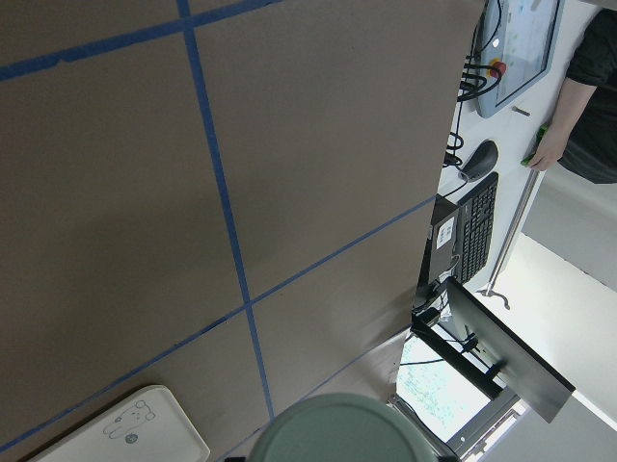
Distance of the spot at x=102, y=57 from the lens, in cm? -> ~34.8cm
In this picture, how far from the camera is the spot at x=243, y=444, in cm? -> ~91.3cm
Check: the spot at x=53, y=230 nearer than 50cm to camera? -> yep
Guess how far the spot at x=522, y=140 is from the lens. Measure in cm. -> ~113.8cm
